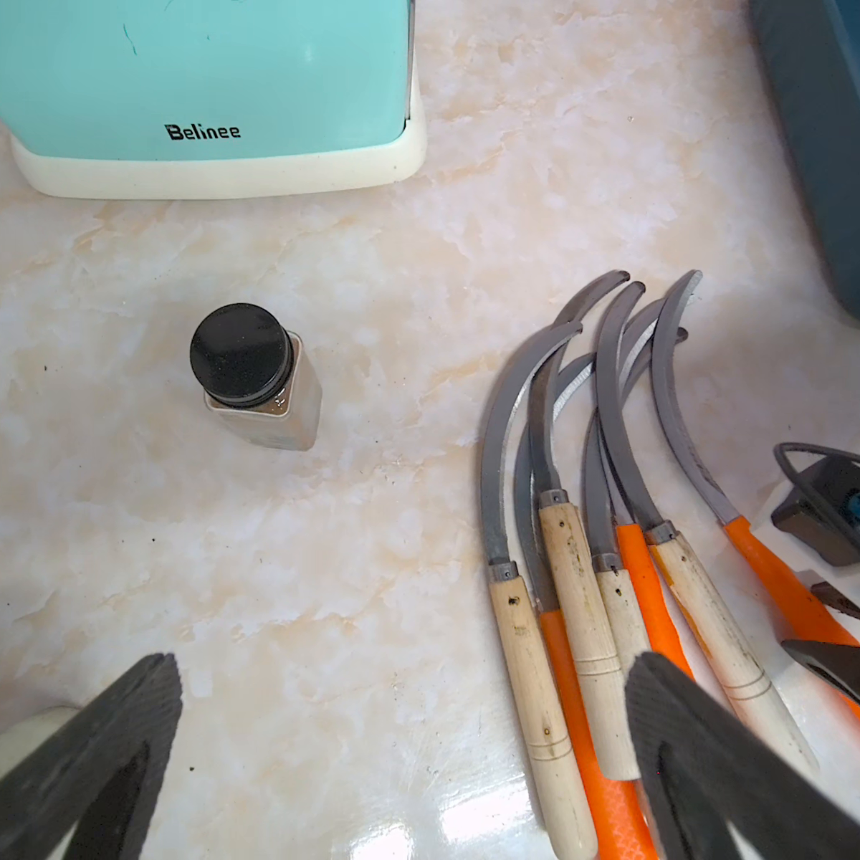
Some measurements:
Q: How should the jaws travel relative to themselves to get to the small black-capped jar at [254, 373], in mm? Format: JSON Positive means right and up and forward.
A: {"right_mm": -61, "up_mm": 9, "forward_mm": 129}
